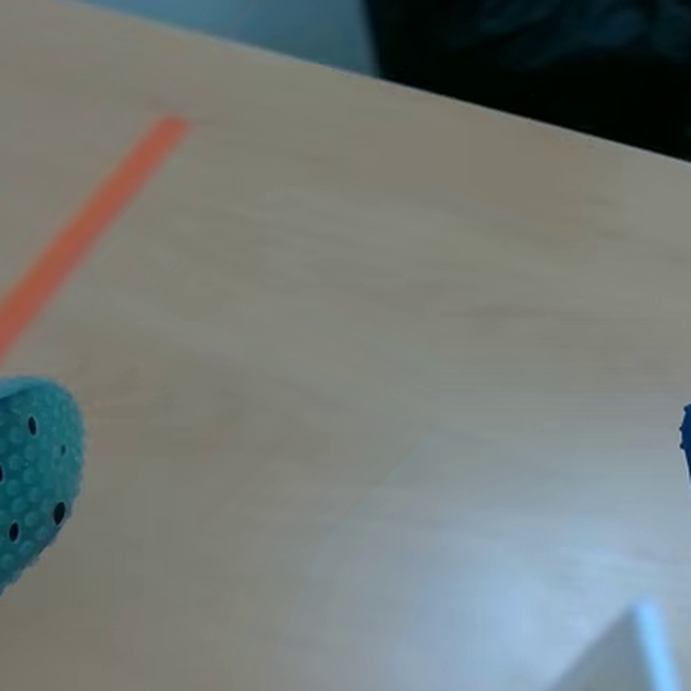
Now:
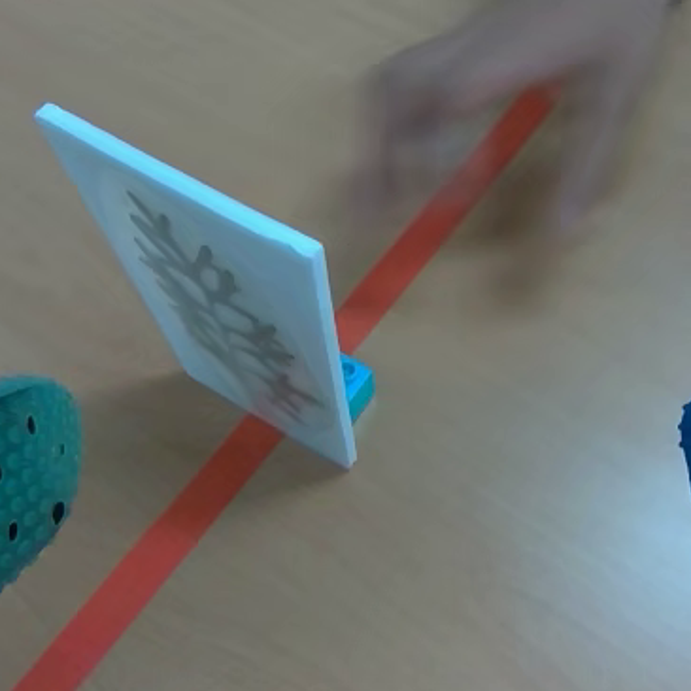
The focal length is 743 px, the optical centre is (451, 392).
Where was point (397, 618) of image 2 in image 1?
out of view
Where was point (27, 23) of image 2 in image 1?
out of view
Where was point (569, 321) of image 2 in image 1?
[15, 610]
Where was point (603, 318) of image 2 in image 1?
[60, 594]
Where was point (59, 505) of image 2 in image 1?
on the gripper
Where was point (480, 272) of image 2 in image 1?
out of view
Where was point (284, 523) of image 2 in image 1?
out of view
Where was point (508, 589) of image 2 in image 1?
out of view
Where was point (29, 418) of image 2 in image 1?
on the gripper
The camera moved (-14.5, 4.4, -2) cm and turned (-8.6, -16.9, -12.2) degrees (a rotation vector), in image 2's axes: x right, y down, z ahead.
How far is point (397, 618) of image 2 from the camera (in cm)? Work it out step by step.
Match in image 1: out of view, so can't triangulate
Depth ≈ 29.4 cm
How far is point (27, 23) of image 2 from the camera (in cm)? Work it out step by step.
Match in image 1: out of view, so can't triangulate
Depth ≈ 44.2 cm
